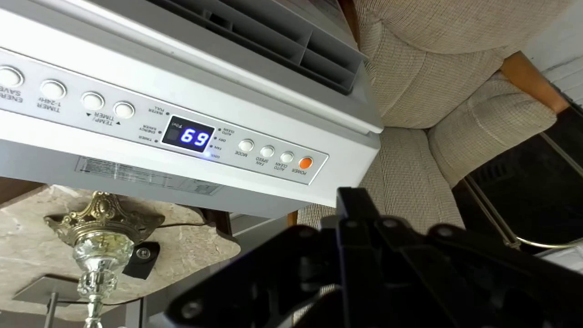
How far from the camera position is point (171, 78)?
27.3 cm

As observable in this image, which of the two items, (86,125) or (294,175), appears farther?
(294,175)

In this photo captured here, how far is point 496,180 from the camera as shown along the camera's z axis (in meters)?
1.794

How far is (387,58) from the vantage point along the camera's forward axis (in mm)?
770

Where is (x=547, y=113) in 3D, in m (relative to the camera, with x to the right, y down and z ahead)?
(0.591, -0.124, 0.778)

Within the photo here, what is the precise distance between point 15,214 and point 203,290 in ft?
2.692

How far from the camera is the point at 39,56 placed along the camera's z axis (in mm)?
234

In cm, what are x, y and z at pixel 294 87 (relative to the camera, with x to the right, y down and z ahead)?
(0.0, -7.9, 33.4)

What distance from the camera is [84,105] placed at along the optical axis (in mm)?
262

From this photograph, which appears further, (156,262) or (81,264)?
(156,262)

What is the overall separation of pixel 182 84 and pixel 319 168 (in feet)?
0.599

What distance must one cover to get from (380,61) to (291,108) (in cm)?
51.0

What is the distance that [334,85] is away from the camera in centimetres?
39.6

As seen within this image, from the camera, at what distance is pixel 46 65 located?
0.238m

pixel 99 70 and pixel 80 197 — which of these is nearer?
pixel 99 70

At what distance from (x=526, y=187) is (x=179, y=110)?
1865 mm

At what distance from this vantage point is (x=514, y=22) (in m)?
0.706

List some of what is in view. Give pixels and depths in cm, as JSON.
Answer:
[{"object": "orange power button", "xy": [305, 162], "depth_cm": 38.0}, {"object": "lit blue display", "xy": [188, 134], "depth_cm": 30.8}]
